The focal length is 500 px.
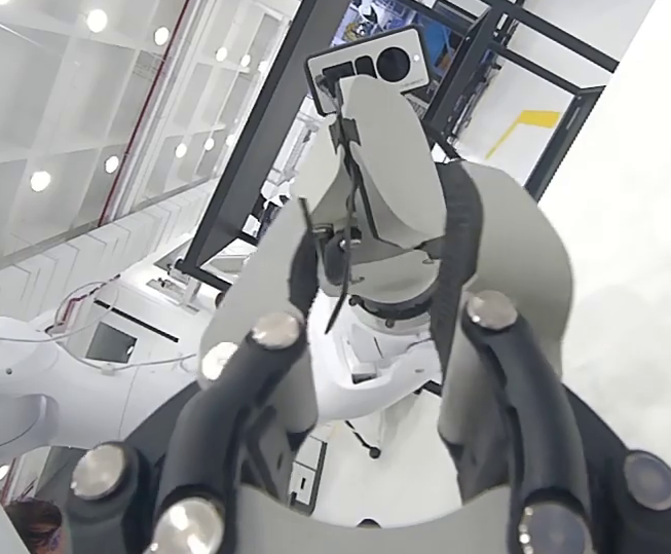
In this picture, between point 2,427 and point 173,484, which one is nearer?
point 173,484

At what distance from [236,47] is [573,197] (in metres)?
5.382

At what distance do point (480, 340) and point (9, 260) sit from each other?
5.047 m

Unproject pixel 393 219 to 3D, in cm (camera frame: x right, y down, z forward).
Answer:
(1.5, -1.5, 14.3)

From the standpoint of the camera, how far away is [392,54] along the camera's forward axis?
0.244m

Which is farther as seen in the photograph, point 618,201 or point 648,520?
point 618,201

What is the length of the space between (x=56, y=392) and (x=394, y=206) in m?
0.516

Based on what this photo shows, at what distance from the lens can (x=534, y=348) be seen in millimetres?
79

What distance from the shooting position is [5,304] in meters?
4.070

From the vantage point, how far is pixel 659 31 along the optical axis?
1.582ft

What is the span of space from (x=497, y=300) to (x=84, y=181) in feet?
17.196

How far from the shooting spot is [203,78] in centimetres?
521.0

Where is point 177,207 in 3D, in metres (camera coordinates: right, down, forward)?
(-1.749, -0.738, 5.586)

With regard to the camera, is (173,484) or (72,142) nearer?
(173,484)

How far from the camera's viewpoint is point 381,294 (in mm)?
242

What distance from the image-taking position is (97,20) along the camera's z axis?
3540mm

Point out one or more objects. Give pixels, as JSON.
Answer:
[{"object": "zip tie", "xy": [326, 278]}]

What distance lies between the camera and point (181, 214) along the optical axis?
18.650 ft
